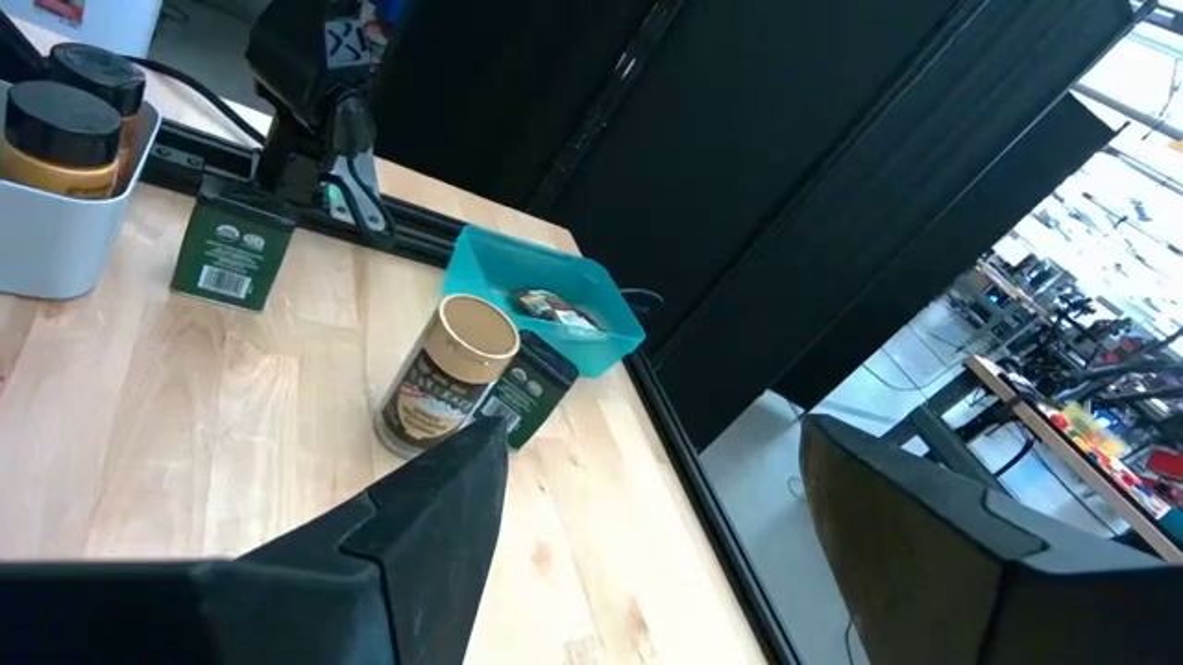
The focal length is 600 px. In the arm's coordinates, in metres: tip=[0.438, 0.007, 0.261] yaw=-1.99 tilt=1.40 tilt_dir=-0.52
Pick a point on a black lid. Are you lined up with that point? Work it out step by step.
Black lid: at (63, 126)
Where the gripper would land, going straight down: below the image
Error right in the image: about -0.243 m
Error up in the image: about 0.220 m
Image right, in the arm's axes = (cos(yaw), sin(yaw)) = (cos(-1.99), sin(-1.99)) = (-0.407, -0.913)
Image up, in the arm's axes = (-sin(yaw), cos(yaw)) = (0.913, -0.407)
Move = error right * image right + error up * image up = -0.243 * (-0.407, -0.913) + 0.220 * (0.913, -0.407) = (0.300, 0.132) m
Target = tip + move = (0.438, 0.007) + (0.300, 0.132) = (0.738, 0.139) m
Length of the move = sqrt(0.300^2 + 0.132^2) = 0.328 m
Lined up (within 0.02 m)? 0.328 >= 0.02, so no
